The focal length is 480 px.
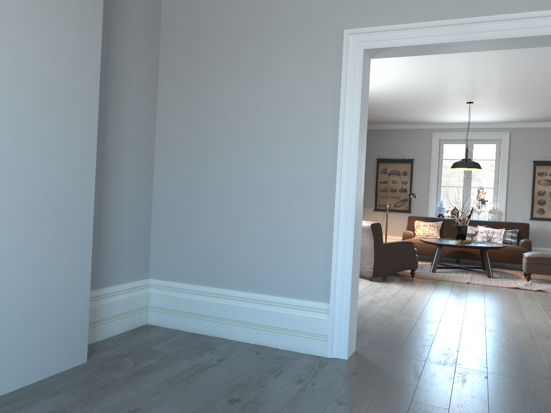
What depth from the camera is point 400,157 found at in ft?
33.3

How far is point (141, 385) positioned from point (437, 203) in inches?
331

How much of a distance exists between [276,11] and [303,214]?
4.84ft

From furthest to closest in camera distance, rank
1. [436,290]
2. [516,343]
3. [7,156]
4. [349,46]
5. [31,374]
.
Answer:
1. [436,290]
2. [516,343]
3. [349,46]
4. [31,374]
5. [7,156]

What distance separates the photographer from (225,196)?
3576mm

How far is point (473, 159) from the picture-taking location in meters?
9.61

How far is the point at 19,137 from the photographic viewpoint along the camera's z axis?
240cm

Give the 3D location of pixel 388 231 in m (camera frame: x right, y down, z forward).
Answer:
(2.43, 0.60, 10.22)

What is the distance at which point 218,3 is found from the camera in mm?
3611

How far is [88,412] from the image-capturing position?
2247 millimetres

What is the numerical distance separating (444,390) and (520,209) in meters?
7.57

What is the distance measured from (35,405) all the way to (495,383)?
8.41 ft

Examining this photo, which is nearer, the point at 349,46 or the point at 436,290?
the point at 349,46

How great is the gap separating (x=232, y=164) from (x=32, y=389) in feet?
6.24

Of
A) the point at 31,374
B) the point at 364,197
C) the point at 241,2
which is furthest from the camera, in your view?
the point at 364,197

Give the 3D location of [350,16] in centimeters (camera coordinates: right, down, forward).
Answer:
(50, -125, 321)

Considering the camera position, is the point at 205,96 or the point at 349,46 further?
the point at 205,96

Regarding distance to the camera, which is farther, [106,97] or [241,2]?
[241,2]

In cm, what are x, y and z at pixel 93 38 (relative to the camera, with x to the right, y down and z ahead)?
(-107, -97, 282)

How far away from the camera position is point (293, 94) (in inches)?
132

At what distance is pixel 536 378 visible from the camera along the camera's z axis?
9.88 feet

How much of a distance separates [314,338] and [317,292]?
308mm

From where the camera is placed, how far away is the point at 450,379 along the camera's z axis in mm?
2908
